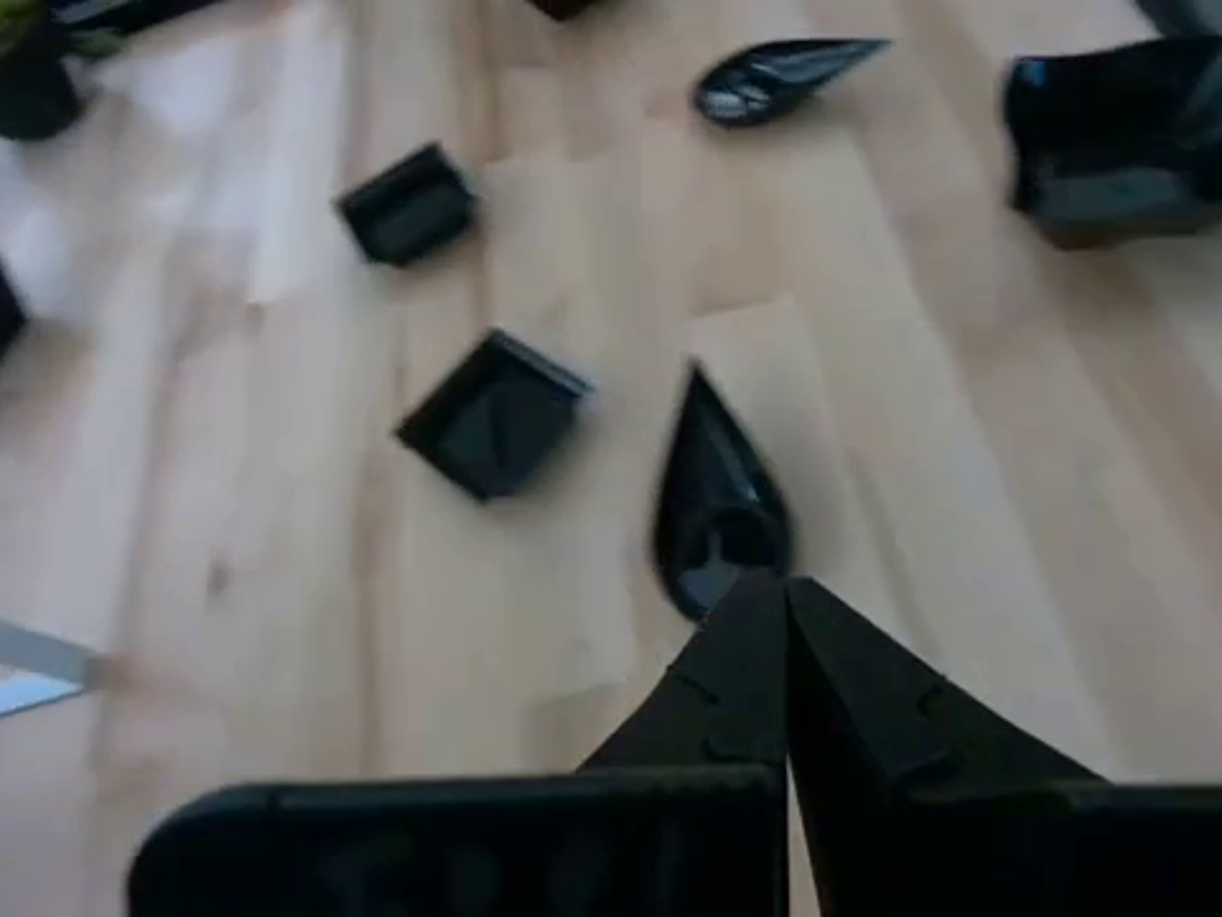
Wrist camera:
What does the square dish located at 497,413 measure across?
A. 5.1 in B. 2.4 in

B. 2.4 in

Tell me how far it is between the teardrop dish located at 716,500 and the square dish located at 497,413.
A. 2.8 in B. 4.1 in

B. 4.1 in

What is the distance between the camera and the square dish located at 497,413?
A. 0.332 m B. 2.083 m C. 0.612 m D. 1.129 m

A. 0.332 m

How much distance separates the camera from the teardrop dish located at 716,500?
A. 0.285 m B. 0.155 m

A. 0.285 m

